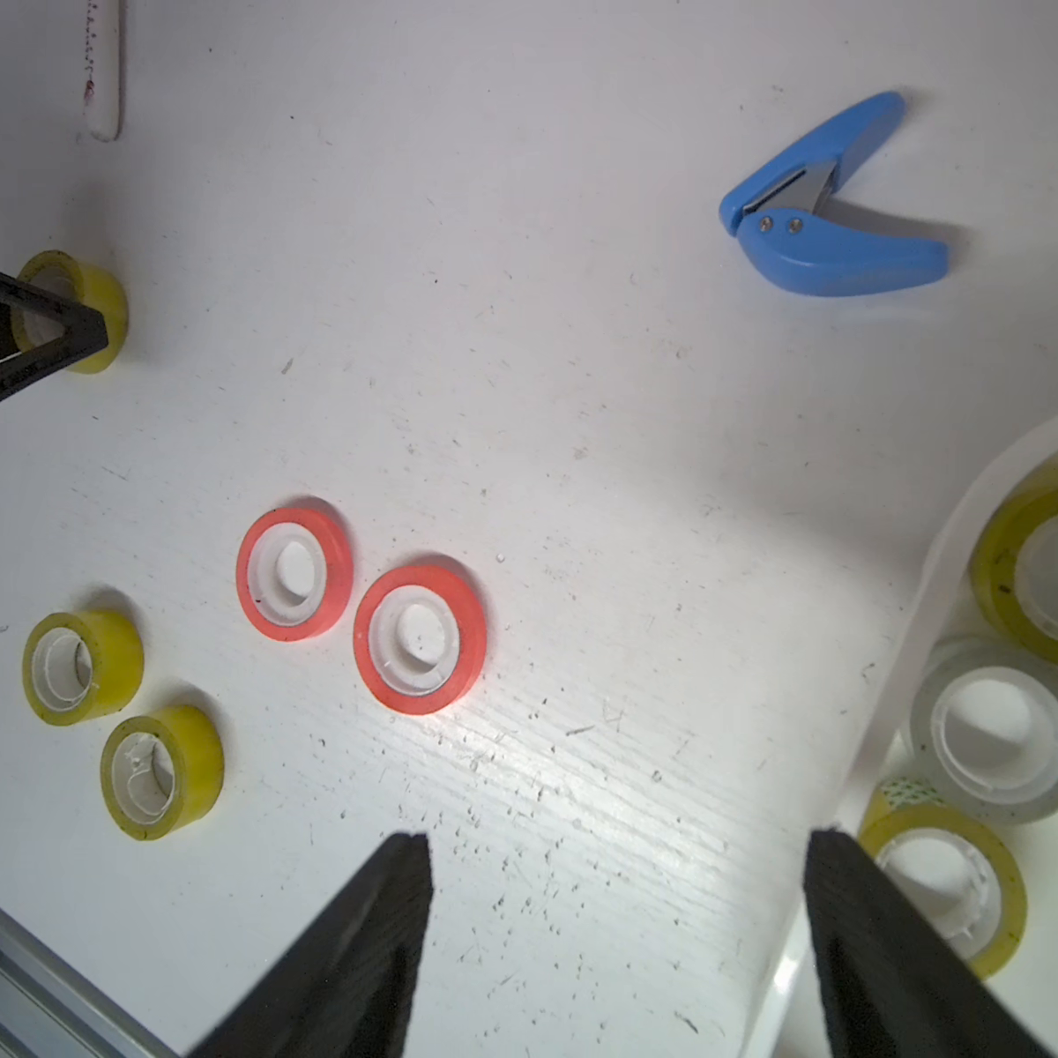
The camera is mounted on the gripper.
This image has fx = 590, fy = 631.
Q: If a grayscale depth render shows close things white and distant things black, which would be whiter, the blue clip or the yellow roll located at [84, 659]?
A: the blue clip
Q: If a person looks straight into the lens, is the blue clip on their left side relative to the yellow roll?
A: yes
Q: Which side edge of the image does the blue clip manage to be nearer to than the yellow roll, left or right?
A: right
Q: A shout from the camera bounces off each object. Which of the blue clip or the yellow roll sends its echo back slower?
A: the yellow roll
